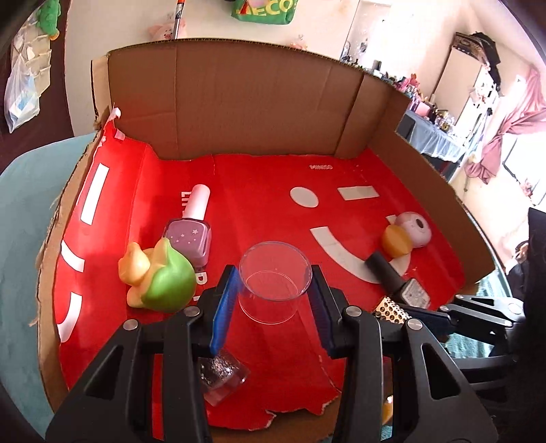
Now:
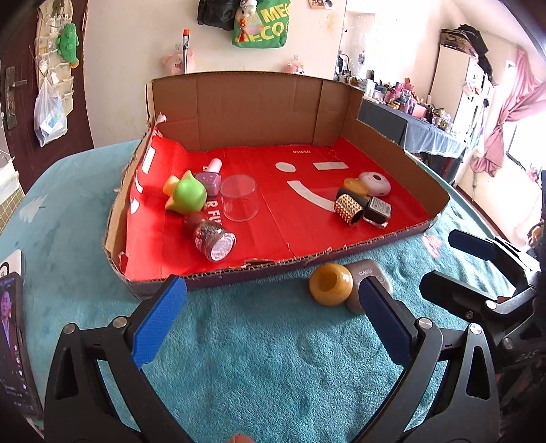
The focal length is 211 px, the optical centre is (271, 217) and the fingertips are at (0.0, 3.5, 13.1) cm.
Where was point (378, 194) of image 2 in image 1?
[418, 246]
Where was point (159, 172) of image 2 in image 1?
[114, 212]
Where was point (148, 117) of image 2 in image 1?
[96, 115]
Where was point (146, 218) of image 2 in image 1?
[99, 328]
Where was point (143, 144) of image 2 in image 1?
[83, 167]
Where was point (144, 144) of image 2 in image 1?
[83, 167]
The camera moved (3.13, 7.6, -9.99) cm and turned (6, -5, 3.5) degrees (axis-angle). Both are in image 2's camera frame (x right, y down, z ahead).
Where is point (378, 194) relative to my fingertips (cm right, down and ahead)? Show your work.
Same point in image 1: (418, 246)
Lens distortion: too large to triangulate
Estimated depth ≈ 27.9 cm
Right of the camera ≈ 15.7 cm
Down from the camera ≈ -3.4 cm
Offset = (right, down, depth) - fingertips = (15.7, -3.4, 27.9) - (0.0, 3.5, 13.1) = (15.7, -6.9, 14.8) cm
Is that point where the fingertips would close? no
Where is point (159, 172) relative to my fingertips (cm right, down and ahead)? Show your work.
Same point in image 1: (114, 212)
Lens distortion: too large to triangulate
Estimated depth ≈ 23.1 cm
Right of the camera ≈ -13.8 cm
Down from the camera ≈ -5.6 cm
Offset = (right, down, depth) - fingertips = (-13.8, -5.6, 23.1) - (0.0, 3.5, 13.1) = (-13.8, -9.1, 10.0) cm
Is that point where the fingertips would close? no
